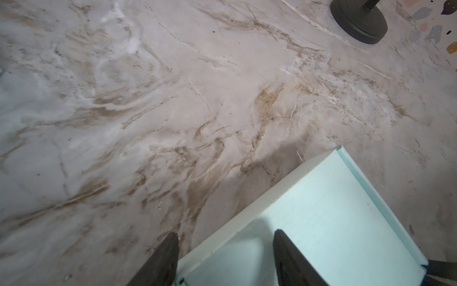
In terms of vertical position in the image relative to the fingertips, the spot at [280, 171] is further up.
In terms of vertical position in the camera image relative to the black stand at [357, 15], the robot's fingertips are further down.
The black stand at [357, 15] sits 0.411 metres from the gripper's fingertips.
